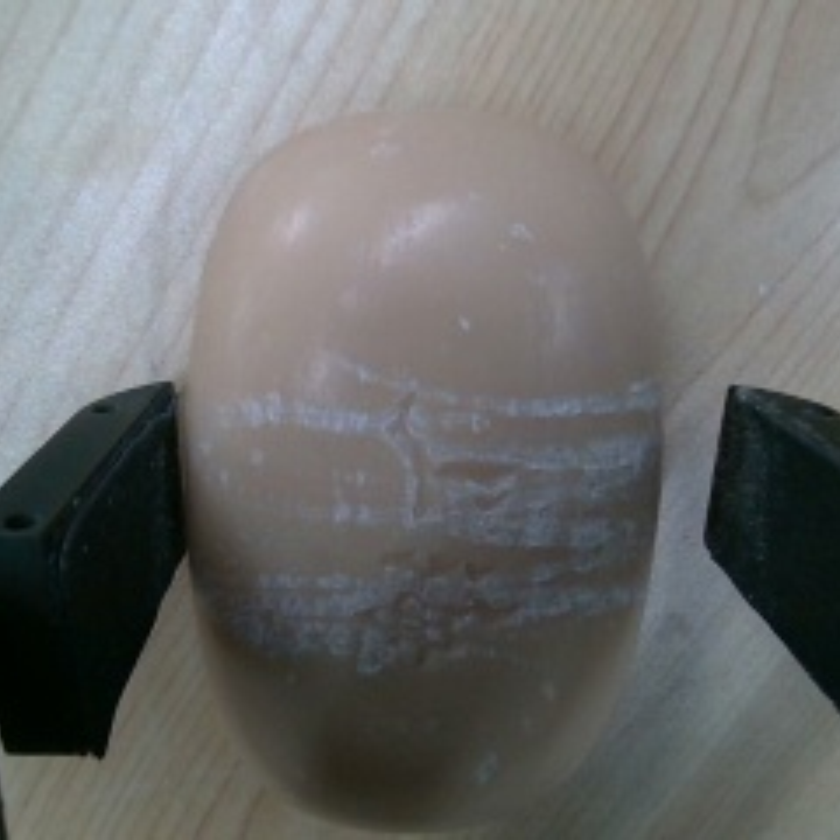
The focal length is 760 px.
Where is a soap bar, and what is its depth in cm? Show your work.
Location: (425, 460)
Opposite edges: (187, 470), (659, 470)
Size in pixels = 659 - 187 = 472 px
Actual size: about 4.9 cm
Distance from the camera = focal length * actual size / size in pixels = 760 * 4.9 / 472 = 7.9 cm
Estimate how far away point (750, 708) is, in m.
0.122
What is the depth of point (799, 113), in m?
0.103
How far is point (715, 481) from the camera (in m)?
0.099
